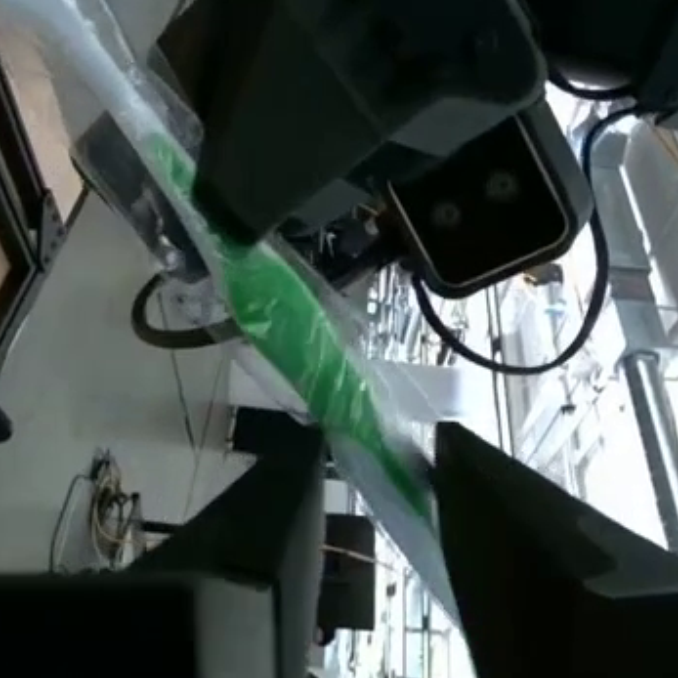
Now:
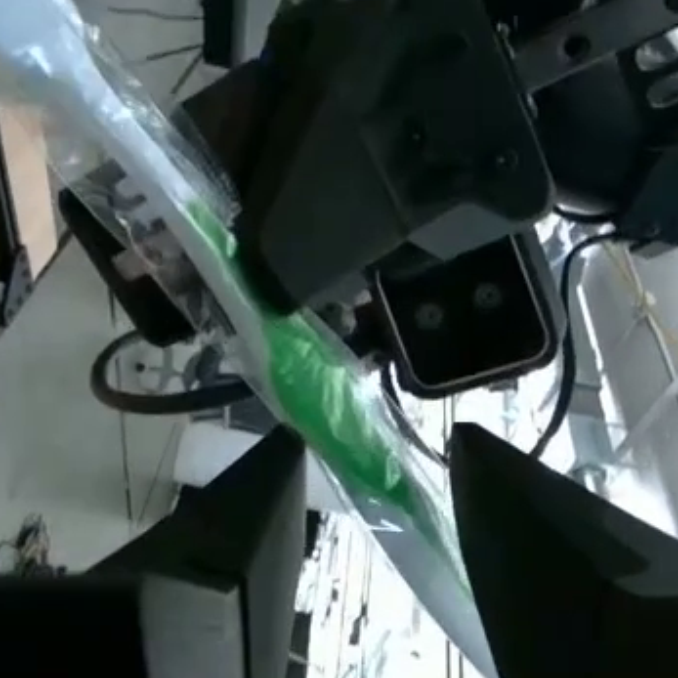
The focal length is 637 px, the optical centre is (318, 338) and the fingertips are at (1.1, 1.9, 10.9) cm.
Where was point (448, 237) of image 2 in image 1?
[435, 133]
